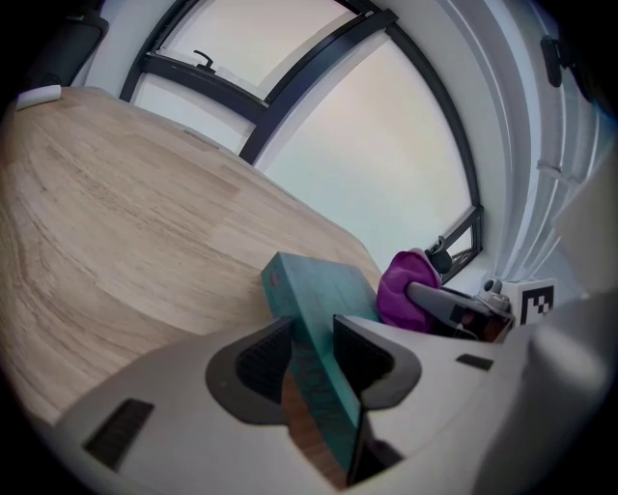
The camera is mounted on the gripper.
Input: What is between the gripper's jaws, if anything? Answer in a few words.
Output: A teal rectangular block-like object
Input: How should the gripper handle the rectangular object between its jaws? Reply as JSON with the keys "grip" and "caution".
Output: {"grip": "hold it by its two opposite flat sides", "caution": "keep it steady and avoid bumping the purple item beside it"}
Input: From the camera, how far is the spot at (x=324, y=330)? Use a full sentence.
Output: The distance from the camera to the spot at (x=324, y=330) is 104 mm.
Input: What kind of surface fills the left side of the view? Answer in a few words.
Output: A light wood-grain tabletop
